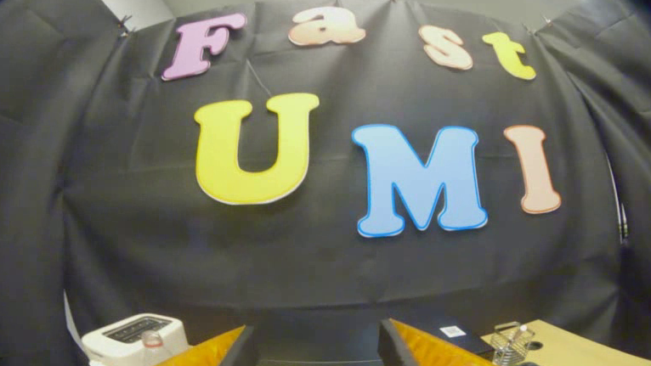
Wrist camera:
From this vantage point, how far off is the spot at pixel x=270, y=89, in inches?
30.0 in.
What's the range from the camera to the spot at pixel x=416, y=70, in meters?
0.794 m.
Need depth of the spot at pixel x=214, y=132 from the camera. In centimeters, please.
70.7 cm.
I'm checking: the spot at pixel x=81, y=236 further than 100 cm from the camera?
No.
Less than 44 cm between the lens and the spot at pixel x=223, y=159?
No.
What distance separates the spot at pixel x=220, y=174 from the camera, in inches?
26.2 in.
